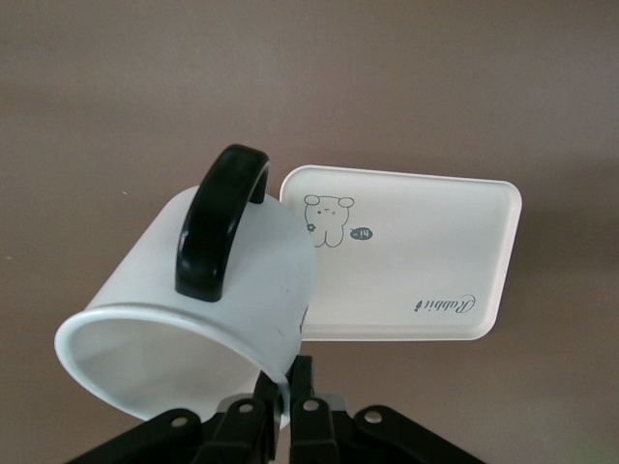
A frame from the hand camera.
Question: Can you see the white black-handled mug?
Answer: Yep

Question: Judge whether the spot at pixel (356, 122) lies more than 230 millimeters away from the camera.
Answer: Yep

